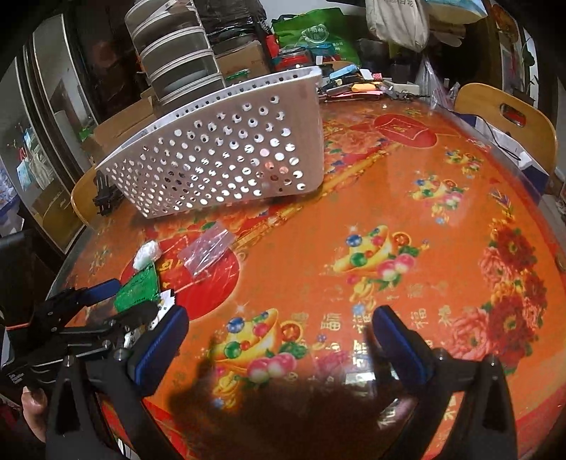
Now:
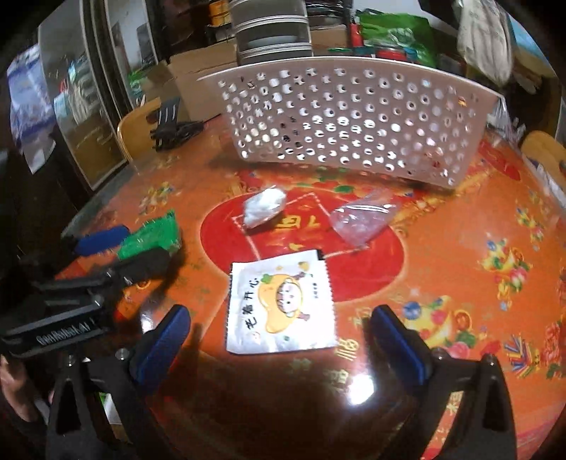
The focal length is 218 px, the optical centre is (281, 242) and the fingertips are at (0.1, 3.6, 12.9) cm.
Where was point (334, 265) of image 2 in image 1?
[185, 295]
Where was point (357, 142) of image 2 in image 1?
[212, 182]
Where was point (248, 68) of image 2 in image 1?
[123, 152]
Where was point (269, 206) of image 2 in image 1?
[146, 258]
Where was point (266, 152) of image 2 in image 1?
[155, 210]
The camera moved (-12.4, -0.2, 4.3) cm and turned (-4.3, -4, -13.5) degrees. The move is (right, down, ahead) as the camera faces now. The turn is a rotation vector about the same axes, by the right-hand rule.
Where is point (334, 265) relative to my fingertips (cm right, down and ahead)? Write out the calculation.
Match in image 1: (185, 295)
Lens distortion: too large to triangulate
Depth ~ 15.6 cm
Right of the camera = (x - centre x) * depth / focal length = (334 - 281) * 15.6 / 218 = 3.8 cm
Down from the camera = (y - centre y) * depth / focal length = (265 - 242) * 15.6 / 218 = 1.6 cm
From the fingertips = (right, down, depth) - fingertips = (3.8, 1.6, 15.6) - (0.1, 3.6, 12.9) = (3.7, -2.0, 2.7) cm
Between the fingers? no
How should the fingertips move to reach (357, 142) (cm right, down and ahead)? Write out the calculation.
Match in image 1: (212, 182)
Lens distortion: too large to triangulate
Depth ~ 18.5 cm
Right of the camera ~ 7.3 cm
Down from the camera ~ -9.7 cm
From the fingertips = (right, down, depth) - fingertips = (7.3, -9.7, 18.5) - (0.1, 3.6, 12.9) = (7.2, -13.3, 5.6) cm
Between the fingers? no
